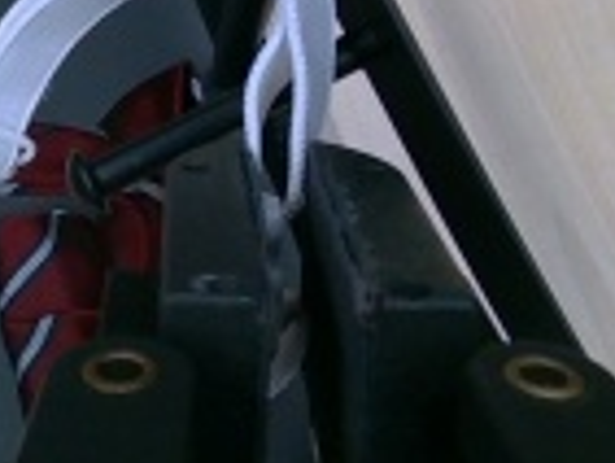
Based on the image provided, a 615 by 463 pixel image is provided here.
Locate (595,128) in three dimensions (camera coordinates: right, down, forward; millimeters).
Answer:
(92, -34, 322)

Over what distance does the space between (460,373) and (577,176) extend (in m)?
0.26

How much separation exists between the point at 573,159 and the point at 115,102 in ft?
0.49

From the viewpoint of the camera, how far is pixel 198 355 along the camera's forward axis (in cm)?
7.8

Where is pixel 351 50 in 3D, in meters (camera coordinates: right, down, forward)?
(0.004, -0.018, 0.097)

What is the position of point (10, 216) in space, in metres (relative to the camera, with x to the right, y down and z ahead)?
(-0.090, -0.004, 0.279)

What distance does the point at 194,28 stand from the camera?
0.978 ft

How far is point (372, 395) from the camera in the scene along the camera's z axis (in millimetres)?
78

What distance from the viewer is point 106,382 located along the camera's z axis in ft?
0.24

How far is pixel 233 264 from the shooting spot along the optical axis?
0.271 ft

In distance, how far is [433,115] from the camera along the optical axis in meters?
0.09

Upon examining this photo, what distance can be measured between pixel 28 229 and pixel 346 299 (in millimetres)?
215

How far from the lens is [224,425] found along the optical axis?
0.08m

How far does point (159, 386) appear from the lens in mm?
70

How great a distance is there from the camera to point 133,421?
0.218 feet
